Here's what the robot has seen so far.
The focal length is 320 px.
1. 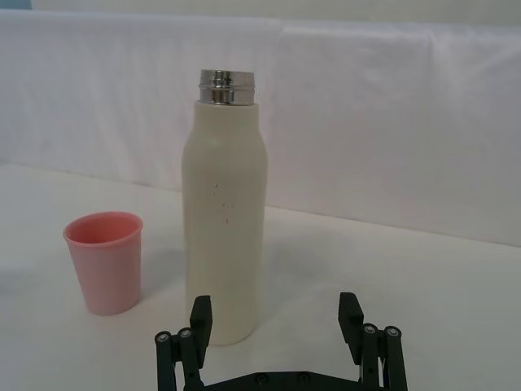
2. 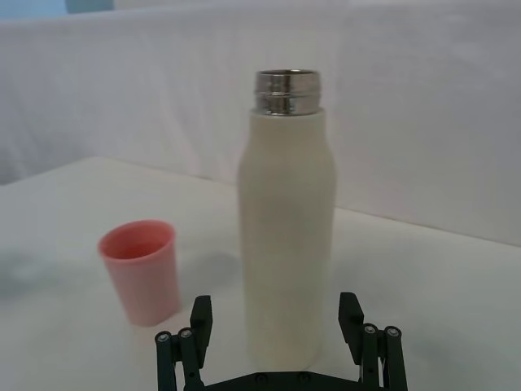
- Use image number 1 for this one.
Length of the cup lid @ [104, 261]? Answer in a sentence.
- A ruler laid along the cup lid @ [104, 261] would read about 10.1 cm.
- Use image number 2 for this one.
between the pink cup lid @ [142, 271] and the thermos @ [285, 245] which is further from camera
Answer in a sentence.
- Of the pink cup lid @ [142, 271] and the thermos @ [285, 245], the one with the larger depth is the pink cup lid.
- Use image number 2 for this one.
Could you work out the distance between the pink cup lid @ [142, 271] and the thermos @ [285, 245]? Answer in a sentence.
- distance from the pink cup lid @ [142, 271] to the thermos @ [285, 245] is roughly 14.0 cm
